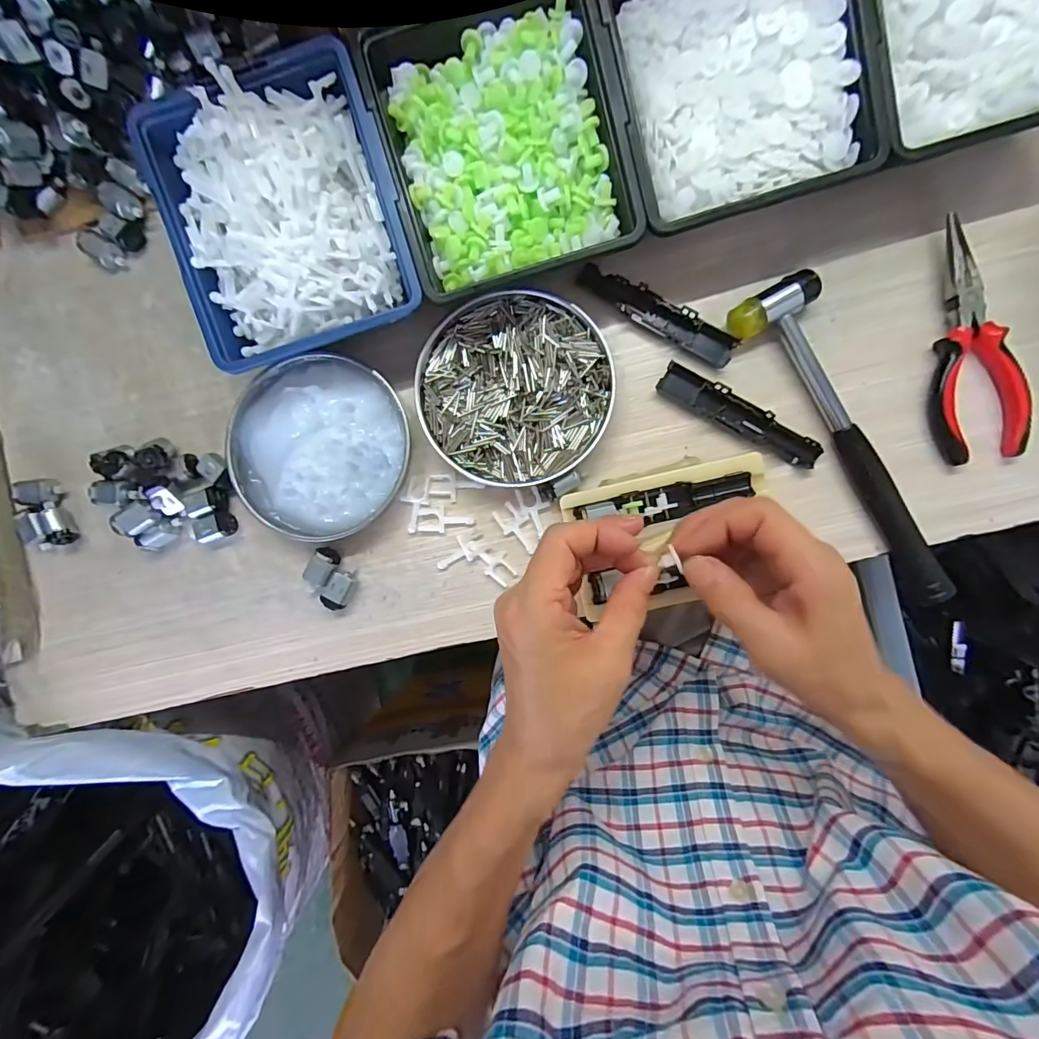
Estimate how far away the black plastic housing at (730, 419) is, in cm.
33.4
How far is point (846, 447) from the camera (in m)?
0.309
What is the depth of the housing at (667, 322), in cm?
33.9
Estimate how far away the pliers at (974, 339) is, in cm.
31.9
